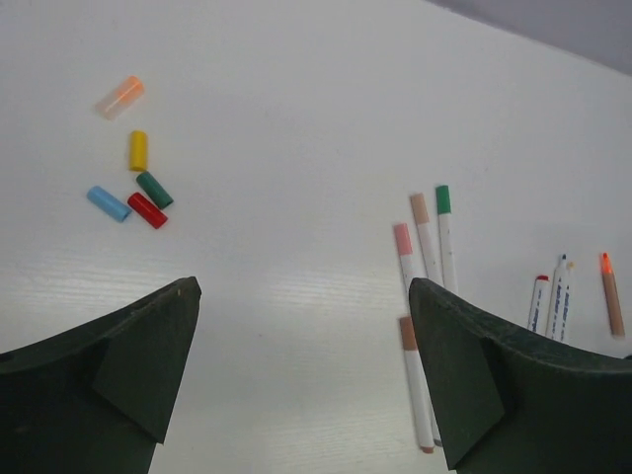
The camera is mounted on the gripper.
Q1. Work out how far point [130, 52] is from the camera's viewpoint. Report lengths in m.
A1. 0.314

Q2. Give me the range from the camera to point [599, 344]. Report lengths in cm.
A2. 45.2

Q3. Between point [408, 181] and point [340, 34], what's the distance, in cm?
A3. 16.5

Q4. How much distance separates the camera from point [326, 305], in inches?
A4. 13.4

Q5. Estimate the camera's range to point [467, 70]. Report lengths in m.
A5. 0.447

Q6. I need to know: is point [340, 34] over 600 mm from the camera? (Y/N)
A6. N.

